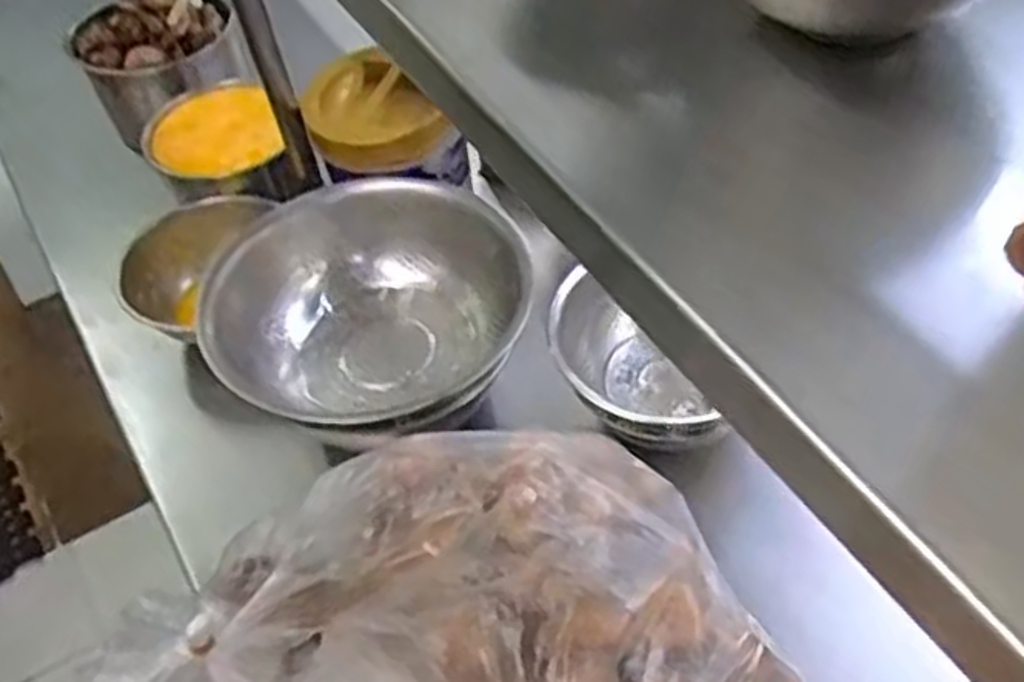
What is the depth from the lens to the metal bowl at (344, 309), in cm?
85.5
